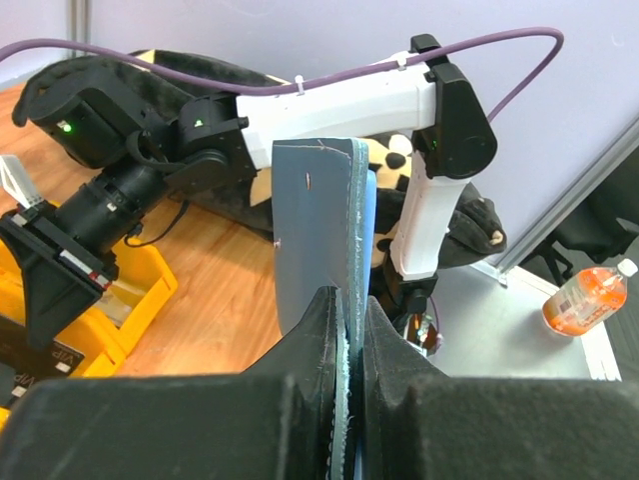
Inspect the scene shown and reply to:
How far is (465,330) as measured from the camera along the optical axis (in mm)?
786

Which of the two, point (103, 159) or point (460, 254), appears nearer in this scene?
point (103, 159)

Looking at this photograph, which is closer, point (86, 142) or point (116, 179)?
point (86, 142)

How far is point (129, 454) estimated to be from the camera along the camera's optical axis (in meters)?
0.032

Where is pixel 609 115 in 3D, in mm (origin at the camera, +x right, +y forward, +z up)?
(518, 725, 222)

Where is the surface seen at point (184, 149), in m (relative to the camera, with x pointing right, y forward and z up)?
(-0.114, 0.378, 0.077)

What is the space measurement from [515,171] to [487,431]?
905 mm

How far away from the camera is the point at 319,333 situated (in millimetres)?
102

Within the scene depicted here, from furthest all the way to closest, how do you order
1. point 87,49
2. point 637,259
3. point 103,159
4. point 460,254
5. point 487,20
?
point 637,259 → point 487,20 → point 460,254 → point 87,49 → point 103,159

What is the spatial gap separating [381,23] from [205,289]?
0.537 m

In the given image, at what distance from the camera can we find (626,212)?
2.132 meters

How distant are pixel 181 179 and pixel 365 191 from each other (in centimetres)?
30.5

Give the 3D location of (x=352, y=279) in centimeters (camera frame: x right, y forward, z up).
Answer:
(0.9, 11.4, -1.0)

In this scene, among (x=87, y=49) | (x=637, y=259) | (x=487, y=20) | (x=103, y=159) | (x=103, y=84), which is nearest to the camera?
(x=103, y=84)

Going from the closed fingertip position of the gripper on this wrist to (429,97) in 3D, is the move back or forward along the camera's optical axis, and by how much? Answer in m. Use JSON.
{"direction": "forward", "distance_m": 0.234}

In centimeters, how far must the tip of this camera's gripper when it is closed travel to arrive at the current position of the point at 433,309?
68.3

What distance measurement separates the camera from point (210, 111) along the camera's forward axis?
0.395 m

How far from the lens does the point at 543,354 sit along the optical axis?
82.2 cm

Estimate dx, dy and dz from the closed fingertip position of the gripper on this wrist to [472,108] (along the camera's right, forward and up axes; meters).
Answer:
(0.129, 0.237, 0.141)

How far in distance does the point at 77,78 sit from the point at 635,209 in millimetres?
2546

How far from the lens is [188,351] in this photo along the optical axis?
571 mm

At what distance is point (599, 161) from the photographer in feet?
2.494

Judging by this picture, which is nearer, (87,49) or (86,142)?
(86,142)

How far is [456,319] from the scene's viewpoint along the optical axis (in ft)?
2.617

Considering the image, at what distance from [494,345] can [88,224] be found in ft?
2.290

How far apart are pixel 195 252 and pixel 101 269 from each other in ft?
0.959

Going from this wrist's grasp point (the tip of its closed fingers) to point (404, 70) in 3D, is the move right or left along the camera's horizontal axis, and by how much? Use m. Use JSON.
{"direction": "right", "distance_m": 0.067}
